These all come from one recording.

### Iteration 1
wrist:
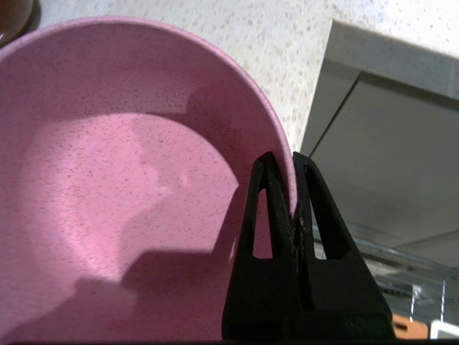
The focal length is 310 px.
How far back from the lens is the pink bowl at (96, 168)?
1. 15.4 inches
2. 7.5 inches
2
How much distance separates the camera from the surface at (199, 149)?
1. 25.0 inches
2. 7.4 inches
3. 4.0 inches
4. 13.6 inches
2
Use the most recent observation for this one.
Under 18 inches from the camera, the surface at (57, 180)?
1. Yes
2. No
1

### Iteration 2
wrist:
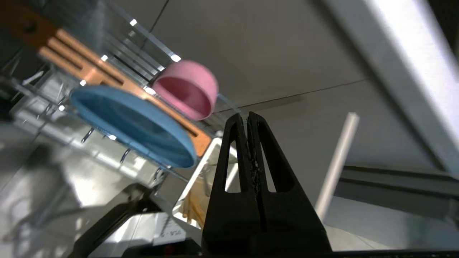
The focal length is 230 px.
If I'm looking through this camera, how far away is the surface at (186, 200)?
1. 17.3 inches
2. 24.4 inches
1
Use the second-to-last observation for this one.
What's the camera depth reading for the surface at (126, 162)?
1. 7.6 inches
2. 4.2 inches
1
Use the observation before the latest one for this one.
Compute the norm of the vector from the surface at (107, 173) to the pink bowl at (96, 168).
0.3 inches.
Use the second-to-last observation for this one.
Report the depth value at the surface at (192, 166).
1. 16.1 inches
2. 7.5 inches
2
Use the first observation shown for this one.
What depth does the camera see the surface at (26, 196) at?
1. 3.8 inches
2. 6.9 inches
2
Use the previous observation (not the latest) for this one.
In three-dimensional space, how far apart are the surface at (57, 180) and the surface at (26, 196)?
0.7 inches.
